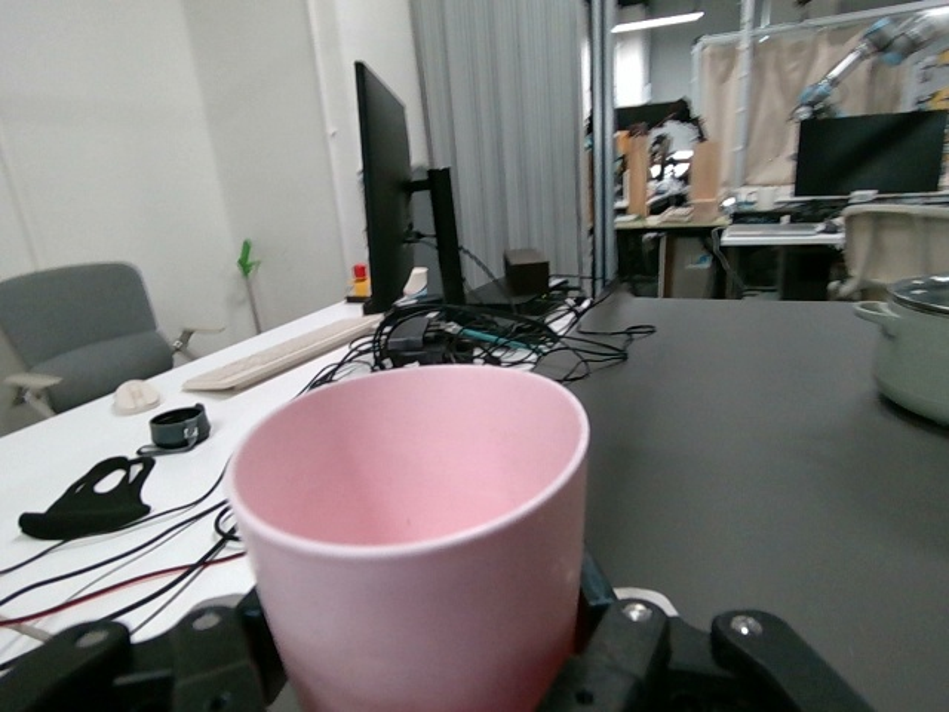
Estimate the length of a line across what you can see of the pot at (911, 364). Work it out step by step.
Actual size ~ 15.5 cm
Opposite edges: (901, 281), (901, 405)
Size in the image = 405 - 281 = 124 px
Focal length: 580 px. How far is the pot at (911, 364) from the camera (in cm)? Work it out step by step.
Depth = focal length * actual size / size in the image = 580 * 15.5 / 124 = 72.5 cm
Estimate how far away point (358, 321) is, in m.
1.329
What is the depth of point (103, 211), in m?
2.037
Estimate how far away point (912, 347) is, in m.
0.658
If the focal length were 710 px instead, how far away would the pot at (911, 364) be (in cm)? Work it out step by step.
Depth = focal length * actual size / size in the image = 710 * 15.5 / 124 = 88.8 cm
